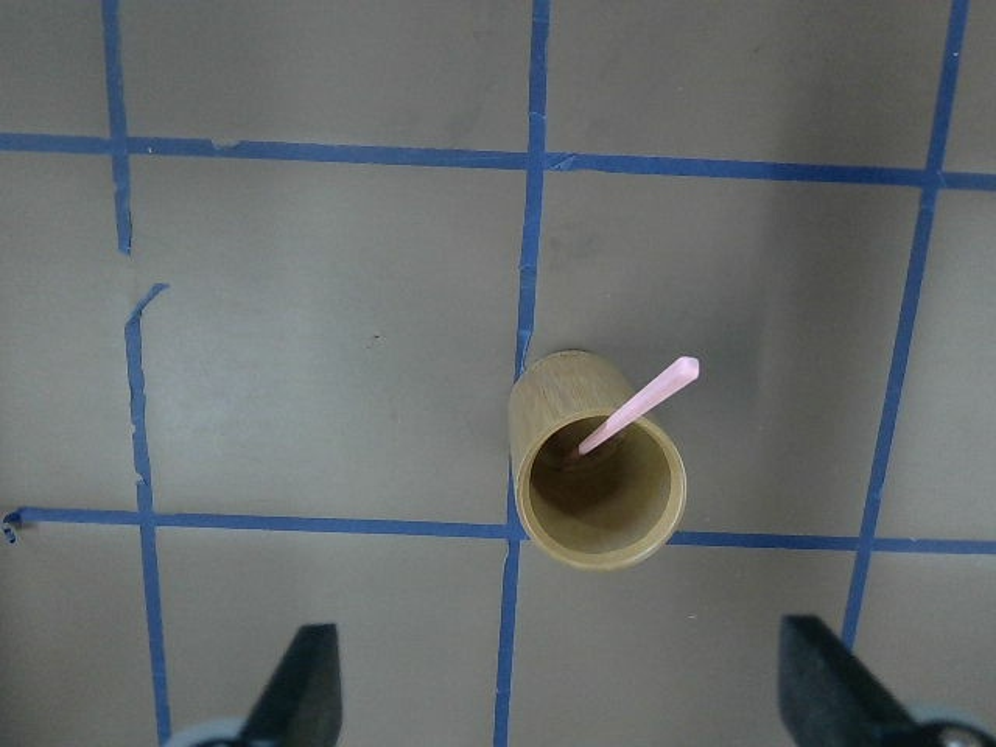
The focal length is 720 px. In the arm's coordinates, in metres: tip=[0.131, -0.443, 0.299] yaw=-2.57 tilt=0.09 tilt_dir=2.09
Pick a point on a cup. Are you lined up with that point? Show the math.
Cup: pixel (599, 509)
Spot straight below the gripper: (528, 418)
Gap right in the picture ~ 0.040 m
Gap up in the picture ~ -0.060 m
Picture right, in the arm's axes = (cos(yaw), sin(yaw)) = (cos(-2.57), sin(-2.57)) = (-0.841, -0.541)
Picture up, in the arm's axes = (-sin(yaw), cos(yaw)) = (0.541, -0.841)
Move = gap right * picture right + gap up * picture up = 0.040 * (-0.841, -0.541) + (-0.060) * (0.541, -0.841) = (-0.066, 0.029) m
Goal = tip + move = (0.131, -0.443) + (-0.066, 0.029) = (0.065, -0.414) m
Distance to move = sqrt((-0.066)**2 + 0.029**2) = 0.072 m
Lined up (within 0.02 m)? 0.072 >= 0.02, so no
